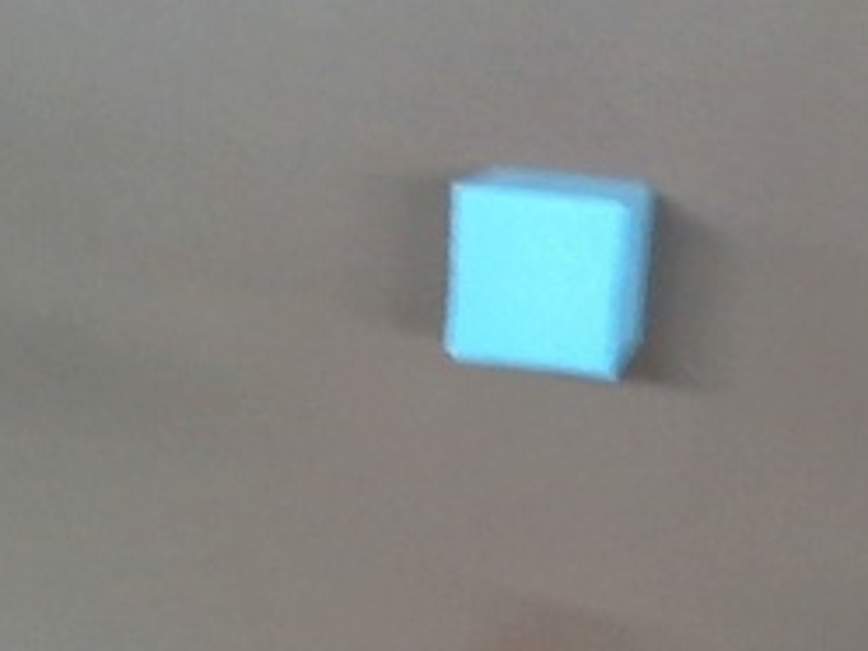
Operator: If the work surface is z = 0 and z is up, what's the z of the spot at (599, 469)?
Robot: about 0.000 m
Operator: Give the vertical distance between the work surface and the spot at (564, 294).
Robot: about 0.066 m
